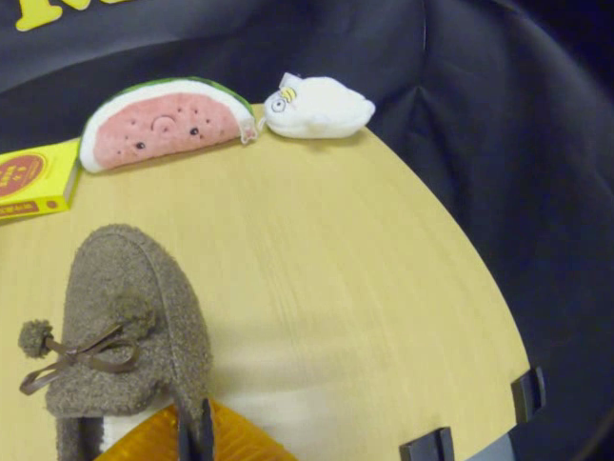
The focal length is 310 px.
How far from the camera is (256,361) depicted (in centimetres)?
25.8

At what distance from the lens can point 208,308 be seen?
294 mm

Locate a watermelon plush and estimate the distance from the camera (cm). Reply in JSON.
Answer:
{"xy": [166, 121], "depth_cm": 41.9}

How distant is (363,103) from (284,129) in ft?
0.524

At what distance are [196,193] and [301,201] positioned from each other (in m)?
0.153

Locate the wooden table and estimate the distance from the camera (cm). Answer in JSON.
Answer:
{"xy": [333, 272], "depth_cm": 35.7}

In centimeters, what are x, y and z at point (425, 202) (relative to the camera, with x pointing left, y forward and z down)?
(-20.5, 49.4, -5.9)

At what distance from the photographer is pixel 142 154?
17.24 inches

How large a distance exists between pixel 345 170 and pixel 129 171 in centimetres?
36.5

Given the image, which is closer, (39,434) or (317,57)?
(39,434)

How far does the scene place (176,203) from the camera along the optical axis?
16.14 inches

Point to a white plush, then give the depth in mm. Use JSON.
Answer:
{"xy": [319, 108], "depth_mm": 493}

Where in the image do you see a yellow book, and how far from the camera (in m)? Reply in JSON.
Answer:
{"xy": [14, 182], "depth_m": 0.331}

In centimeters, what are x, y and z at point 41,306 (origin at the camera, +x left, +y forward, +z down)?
(30.4, 24.8, 9.6)

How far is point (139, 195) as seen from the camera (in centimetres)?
41.3

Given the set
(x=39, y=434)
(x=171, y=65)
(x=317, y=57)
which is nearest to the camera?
(x=39, y=434)

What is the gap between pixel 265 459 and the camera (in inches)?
2.99

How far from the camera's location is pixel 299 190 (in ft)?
1.509

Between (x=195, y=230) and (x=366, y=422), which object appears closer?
(x=366, y=422)

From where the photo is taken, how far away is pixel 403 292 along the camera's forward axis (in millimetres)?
352

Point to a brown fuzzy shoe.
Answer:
(133,320)

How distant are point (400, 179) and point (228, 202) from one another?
30.4 cm
